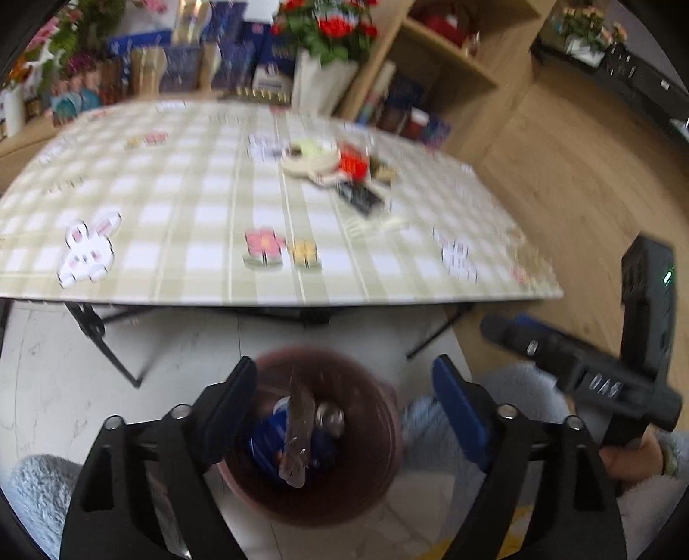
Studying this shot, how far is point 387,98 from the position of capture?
0.80 m

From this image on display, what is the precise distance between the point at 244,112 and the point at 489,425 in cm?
63.2

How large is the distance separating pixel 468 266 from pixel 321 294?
10.11 inches

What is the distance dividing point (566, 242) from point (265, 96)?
1.03 metres

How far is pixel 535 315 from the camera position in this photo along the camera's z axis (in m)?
0.67

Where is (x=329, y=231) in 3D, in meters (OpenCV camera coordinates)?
(-0.015, -0.064, 0.306)

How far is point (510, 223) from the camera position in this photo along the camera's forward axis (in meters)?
0.62

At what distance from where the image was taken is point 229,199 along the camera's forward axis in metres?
0.28

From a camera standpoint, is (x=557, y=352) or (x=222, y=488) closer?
(x=557, y=352)

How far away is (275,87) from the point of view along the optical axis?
70.2 cm

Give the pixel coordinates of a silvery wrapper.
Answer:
(297, 435)

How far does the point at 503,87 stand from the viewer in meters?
0.57

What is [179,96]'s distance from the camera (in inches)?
20.37

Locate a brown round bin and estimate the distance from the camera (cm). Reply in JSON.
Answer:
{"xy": [379, 482], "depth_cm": 29.2}

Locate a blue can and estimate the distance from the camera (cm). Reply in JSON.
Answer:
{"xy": [267, 443], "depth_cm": 36.3}

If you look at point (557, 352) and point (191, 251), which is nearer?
point (557, 352)

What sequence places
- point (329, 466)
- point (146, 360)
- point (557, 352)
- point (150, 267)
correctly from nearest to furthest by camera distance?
point (557, 352), point (150, 267), point (329, 466), point (146, 360)

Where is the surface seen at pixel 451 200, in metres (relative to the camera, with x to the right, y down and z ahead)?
(0.237, -0.188, 0.523)

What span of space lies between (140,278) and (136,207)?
106 mm

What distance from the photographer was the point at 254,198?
0.29m
